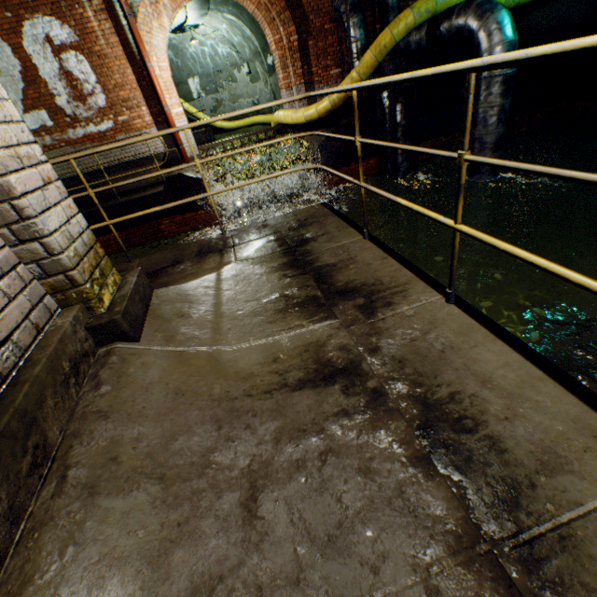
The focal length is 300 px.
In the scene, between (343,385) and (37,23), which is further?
(37,23)

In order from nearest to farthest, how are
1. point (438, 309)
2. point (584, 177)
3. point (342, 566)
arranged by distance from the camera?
point (342, 566), point (584, 177), point (438, 309)

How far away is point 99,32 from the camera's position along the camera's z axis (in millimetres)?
7668

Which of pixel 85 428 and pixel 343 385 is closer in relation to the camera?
pixel 85 428

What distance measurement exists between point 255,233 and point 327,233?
102 centimetres

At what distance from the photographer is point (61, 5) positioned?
23.8ft

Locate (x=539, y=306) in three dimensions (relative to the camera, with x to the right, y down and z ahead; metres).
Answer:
(7.21, 0.24, 8.93)

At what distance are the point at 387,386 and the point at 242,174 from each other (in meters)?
8.75

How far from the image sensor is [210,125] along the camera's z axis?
1719 centimetres

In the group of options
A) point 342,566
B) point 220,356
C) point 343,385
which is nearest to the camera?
point 342,566

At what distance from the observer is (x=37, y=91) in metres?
7.92

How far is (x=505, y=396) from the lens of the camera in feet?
4.67

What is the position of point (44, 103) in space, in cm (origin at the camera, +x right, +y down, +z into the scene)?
(-687, -528, 806)

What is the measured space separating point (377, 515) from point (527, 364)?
1.11 metres

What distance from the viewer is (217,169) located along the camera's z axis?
9094mm

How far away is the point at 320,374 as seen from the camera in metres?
1.61

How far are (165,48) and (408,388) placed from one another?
35.2 feet

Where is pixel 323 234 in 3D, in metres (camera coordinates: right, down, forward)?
(0.28, -0.73, 3.39)

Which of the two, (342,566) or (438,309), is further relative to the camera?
(438,309)

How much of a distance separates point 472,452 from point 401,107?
846 centimetres

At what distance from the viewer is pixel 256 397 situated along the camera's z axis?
151 centimetres

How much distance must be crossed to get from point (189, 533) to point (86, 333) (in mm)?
1122

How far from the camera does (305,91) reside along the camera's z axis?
944cm
